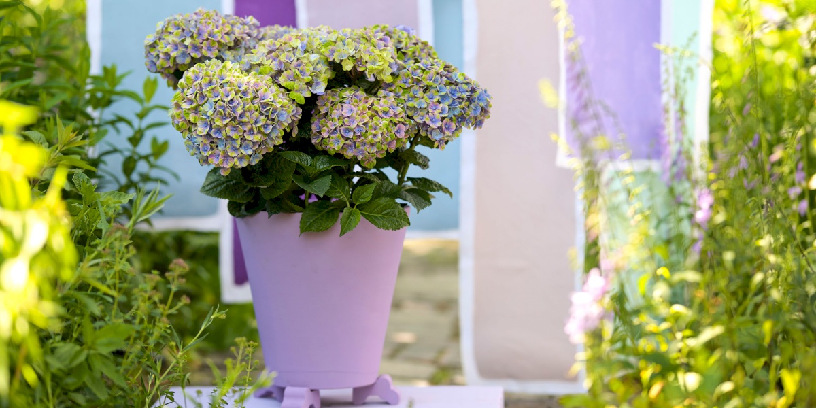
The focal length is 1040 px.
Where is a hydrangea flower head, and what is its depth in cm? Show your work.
Pixel: (230, 115)
Edges: (173, 100), (295, 130)
Span in the image = √((295 - 173)² + (130 - 100)²) = 126 px
True span ≈ 16.0 cm
Depth = focal length · true span / span in the image = 1040 · 16.0 / 126 = 132.1 cm
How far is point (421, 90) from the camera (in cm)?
140.0
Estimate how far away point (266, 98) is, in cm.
131.9
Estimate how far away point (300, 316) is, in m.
1.461
